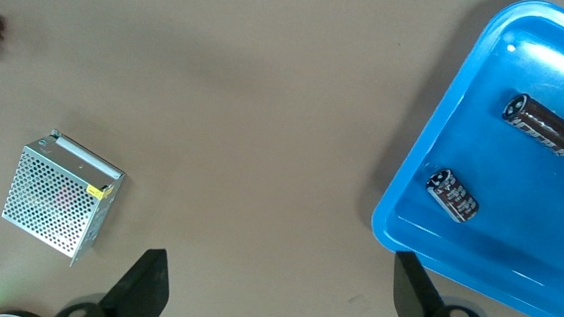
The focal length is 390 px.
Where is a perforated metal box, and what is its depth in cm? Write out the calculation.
Position in the image: (62, 199)
Edges: (33, 235), (87, 148)
Apparent size = sqrt((87 - 33)^2 + (235 - 148)^2) = 102 px
Actual size: about 12.1 cm
Depth = focal length * actual size / apparent size = 390 * 12.1 / 102 = 46.3 cm
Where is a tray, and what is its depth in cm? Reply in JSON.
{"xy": [520, 222], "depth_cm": 39.1}
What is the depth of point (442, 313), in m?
0.107
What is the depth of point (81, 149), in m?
0.440
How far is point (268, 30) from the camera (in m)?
0.369
